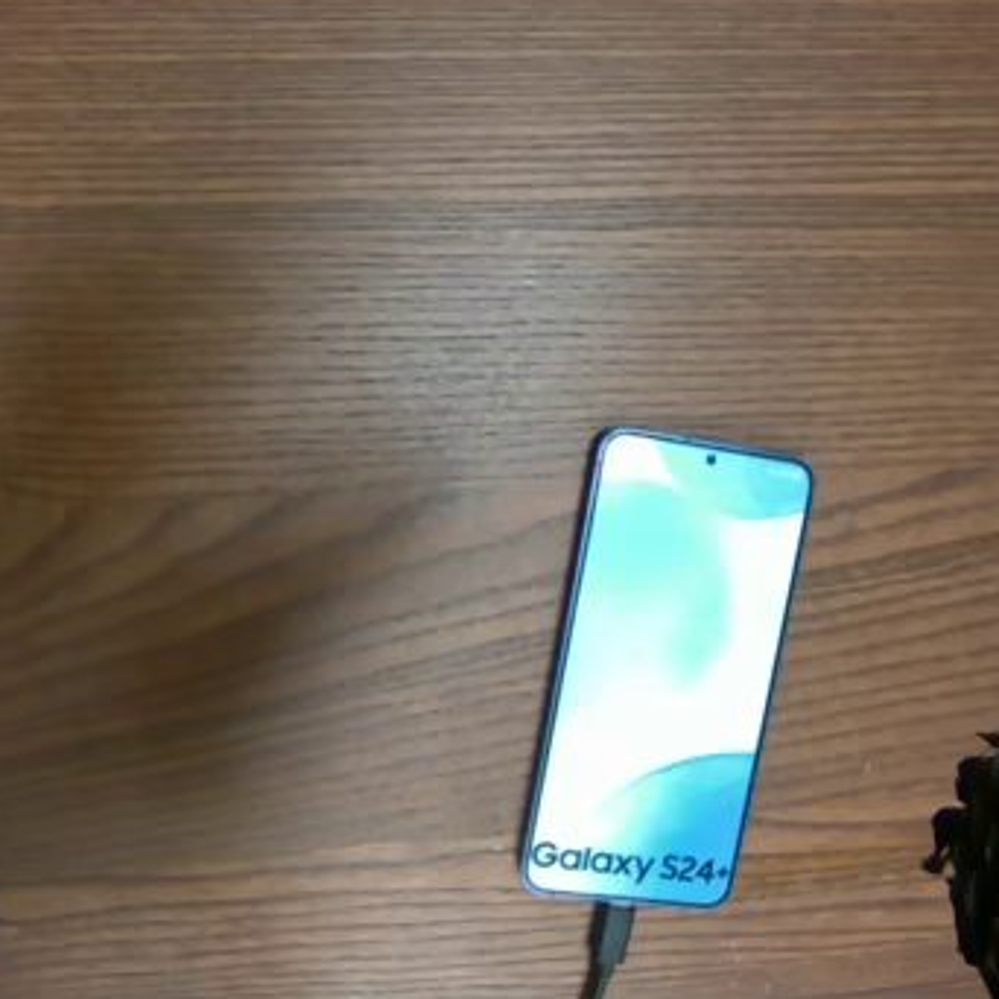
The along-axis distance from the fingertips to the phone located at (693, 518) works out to 204 millimetres.
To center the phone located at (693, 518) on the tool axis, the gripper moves 83 millimetres right and 74 millimetres down.
